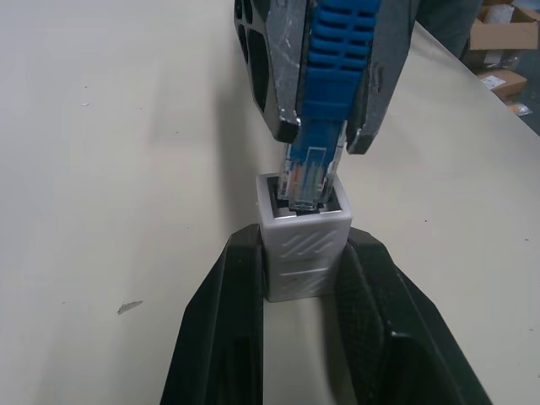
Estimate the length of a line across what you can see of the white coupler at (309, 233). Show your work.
Actual size ≈ 2.1 cm
Opposite edges: (262, 239), (349, 229)
Apparent size = √((349 − 262)² + (239 − 229)²) = 88 px
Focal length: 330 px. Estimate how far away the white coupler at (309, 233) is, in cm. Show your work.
Depth = focal length × actual size ÷ apparent size = 330 × 2.1 ÷ 88 = 7.9 cm
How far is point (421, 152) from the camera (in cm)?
14.5
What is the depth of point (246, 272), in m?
0.071
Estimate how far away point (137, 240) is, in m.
0.113
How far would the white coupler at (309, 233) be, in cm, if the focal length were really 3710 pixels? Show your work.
Depth = focal length × actual size ÷ apparent size = 3710 × 2.1 ÷ 88 = 88.5 cm
